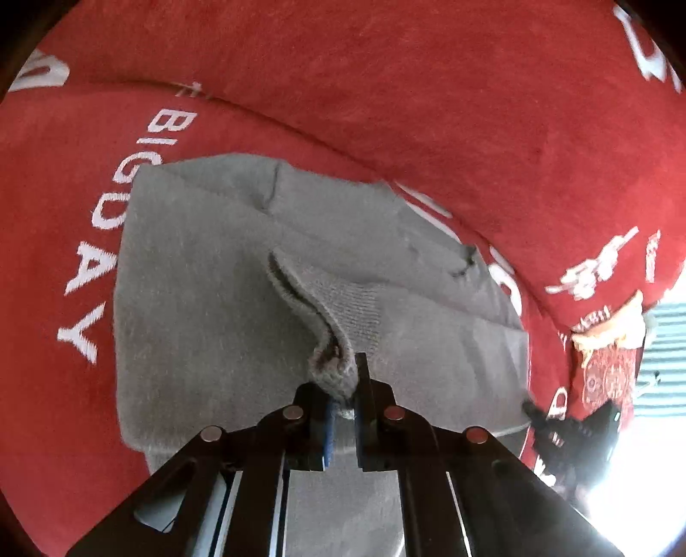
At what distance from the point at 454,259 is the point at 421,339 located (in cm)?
11.8

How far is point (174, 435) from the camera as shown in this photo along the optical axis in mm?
100

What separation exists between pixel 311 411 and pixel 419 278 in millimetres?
176

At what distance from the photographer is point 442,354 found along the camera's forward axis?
21.7 centimetres

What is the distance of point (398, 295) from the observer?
0.202m

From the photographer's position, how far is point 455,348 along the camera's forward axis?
230 millimetres

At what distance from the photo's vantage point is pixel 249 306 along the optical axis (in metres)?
0.141

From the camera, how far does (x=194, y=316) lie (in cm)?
12.3

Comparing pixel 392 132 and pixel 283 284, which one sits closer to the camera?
pixel 283 284

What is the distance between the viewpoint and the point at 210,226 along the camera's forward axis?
0.137 meters

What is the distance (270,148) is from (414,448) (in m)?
0.235

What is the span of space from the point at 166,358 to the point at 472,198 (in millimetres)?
318

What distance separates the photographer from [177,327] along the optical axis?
4.59 inches

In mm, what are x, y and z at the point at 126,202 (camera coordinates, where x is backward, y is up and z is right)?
(-123, 56, -143)

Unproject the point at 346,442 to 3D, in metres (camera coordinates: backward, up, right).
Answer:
(-0.149, -0.098, 0.002)

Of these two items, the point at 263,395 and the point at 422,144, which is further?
the point at 422,144

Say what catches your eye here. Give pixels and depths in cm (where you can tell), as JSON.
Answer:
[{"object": "ribbed sleeve cuff", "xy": [330, 343]}, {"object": "grey sweater", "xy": [206, 300], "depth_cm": 12.9}, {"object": "red blanket", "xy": [429, 86]}]

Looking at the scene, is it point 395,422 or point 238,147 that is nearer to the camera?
point 395,422
